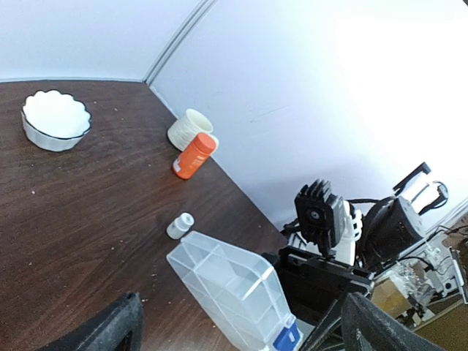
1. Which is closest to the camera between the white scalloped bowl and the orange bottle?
white scalloped bowl
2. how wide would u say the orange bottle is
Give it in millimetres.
49
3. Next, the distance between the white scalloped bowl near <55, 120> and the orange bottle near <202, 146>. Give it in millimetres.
311
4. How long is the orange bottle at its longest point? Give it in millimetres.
116
